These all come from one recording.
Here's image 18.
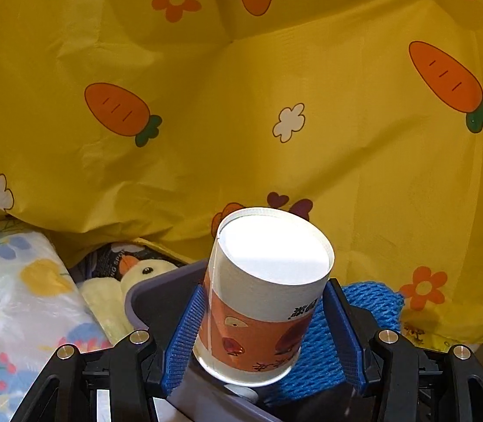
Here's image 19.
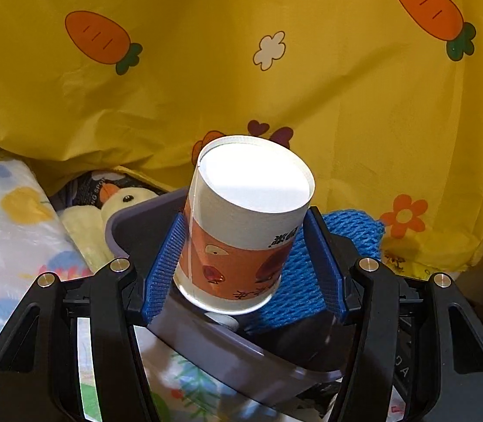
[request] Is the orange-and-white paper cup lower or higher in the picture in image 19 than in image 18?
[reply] higher
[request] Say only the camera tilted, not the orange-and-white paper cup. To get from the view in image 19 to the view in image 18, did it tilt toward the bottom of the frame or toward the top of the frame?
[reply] toward the top of the frame
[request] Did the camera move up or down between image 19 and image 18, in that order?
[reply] up
